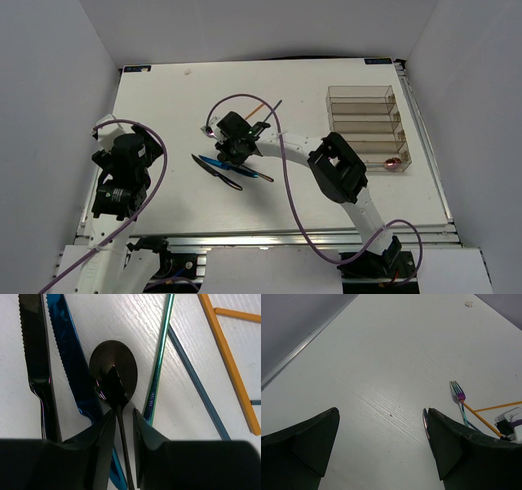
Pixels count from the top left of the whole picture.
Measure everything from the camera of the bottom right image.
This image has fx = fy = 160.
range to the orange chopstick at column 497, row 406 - 43.2 centimeters
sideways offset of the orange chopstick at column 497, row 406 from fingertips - 30.2 centimeters to the right
